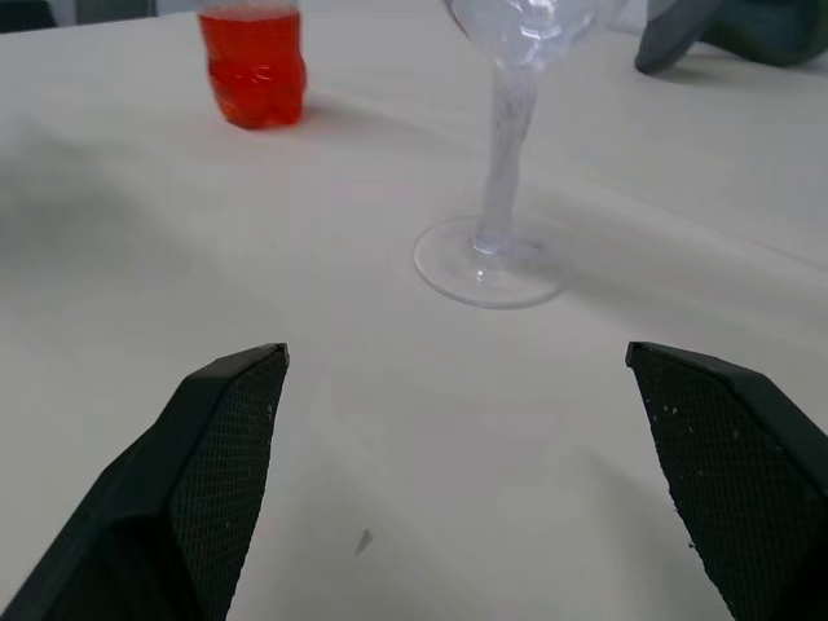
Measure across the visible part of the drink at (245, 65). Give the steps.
Real size ≈ 6.1 cm
Edge pixels: (208, 70), (301, 60)
Size in pixels = √((301 − 208)² + (70 − 60)²) = 94 px
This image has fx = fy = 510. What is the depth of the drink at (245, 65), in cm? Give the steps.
Depth = focal length × real size / size in pixels = 510 × 6.1 / 94 = 33.1 cm
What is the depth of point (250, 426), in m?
0.081
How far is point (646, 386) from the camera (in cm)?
9.7
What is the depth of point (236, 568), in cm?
7.3
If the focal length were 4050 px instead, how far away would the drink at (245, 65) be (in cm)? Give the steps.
Depth = focal length × real size / size in pixels = 4050 × 6.1 / 94 = 262.8 cm
